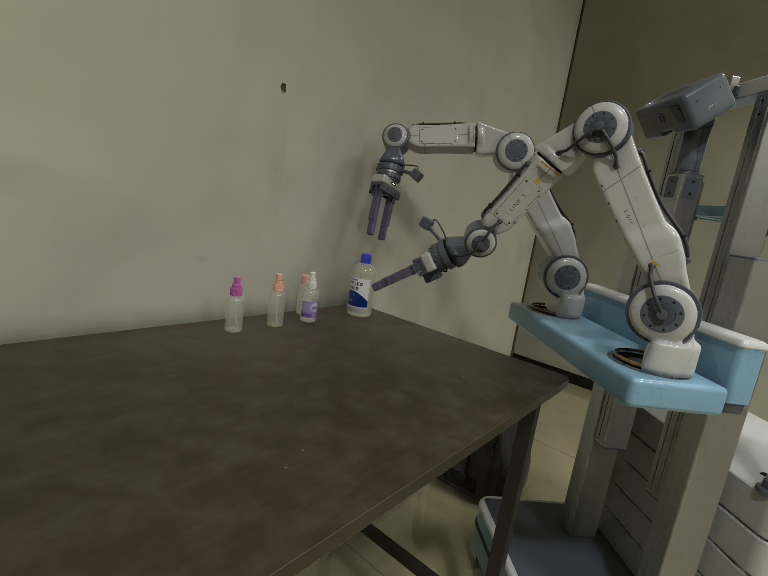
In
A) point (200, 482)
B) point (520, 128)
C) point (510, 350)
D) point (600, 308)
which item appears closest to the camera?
point (200, 482)

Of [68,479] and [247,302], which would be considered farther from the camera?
[247,302]

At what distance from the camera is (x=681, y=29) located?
100.93 inches

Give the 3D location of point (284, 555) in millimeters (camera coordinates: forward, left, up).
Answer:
(353, 81, -217)

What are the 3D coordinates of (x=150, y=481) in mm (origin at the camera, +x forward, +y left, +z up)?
(416, 223, -185)

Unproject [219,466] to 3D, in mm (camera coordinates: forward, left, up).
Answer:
(452, 171, -185)

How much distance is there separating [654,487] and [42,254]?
4.019 ft

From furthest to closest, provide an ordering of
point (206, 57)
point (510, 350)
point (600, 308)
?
point (510, 350) → point (600, 308) → point (206, 57)

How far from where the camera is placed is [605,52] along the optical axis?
9.277ft

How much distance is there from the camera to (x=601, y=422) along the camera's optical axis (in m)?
1.119

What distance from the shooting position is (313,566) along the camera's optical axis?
1.251 m

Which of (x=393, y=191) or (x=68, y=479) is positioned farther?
(x=393, y=191)

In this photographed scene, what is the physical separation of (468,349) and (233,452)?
0.611 metres

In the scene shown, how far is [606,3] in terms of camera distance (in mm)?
2809

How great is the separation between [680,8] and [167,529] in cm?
345.4

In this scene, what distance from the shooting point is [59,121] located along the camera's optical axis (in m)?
0.663

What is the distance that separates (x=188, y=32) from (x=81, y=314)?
1.726 feet

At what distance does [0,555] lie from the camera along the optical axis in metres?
0.318

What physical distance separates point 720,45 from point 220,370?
3.161m

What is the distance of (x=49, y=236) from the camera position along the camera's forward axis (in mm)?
686

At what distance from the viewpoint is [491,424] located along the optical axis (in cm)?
63.2

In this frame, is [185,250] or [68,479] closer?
[68,479]

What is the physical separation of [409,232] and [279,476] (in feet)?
3.367
